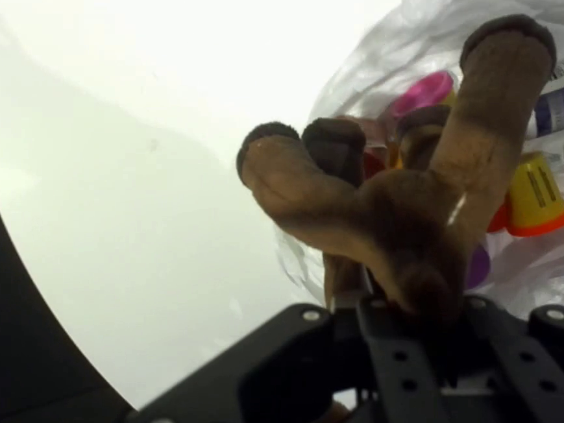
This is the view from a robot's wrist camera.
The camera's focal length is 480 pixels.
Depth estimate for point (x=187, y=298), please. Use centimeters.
Looks like 50.5 cm.
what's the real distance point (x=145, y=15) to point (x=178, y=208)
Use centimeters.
My estimate is 16.9 cm.
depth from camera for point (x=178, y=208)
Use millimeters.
Estimated at 462 mm.
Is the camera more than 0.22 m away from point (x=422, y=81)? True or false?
True
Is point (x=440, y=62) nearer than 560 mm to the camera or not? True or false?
True
